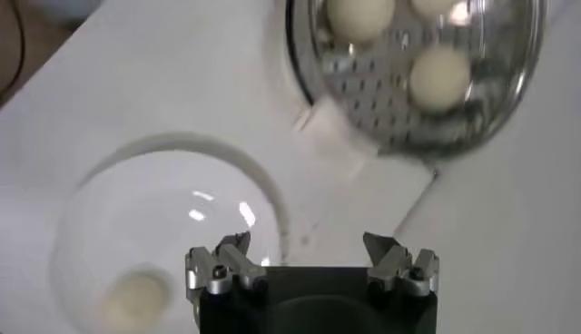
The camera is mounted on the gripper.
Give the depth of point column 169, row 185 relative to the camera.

43.1 centimetres

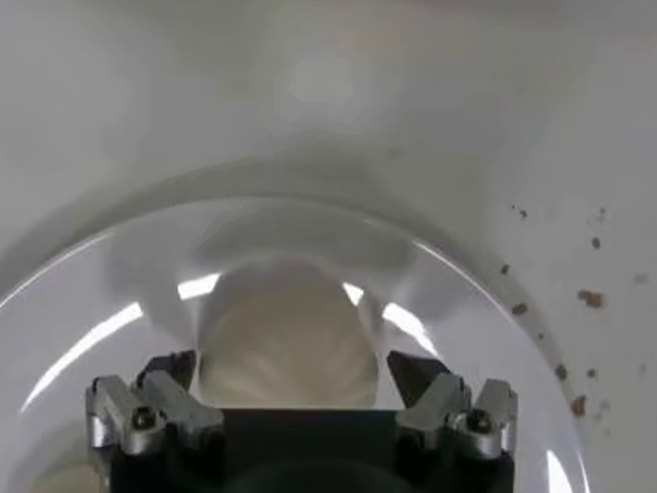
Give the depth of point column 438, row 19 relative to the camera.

27.3 centimetres

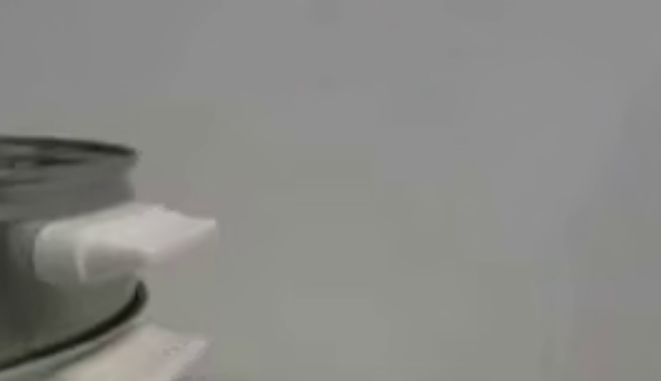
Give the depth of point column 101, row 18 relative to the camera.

70.5 centimetres

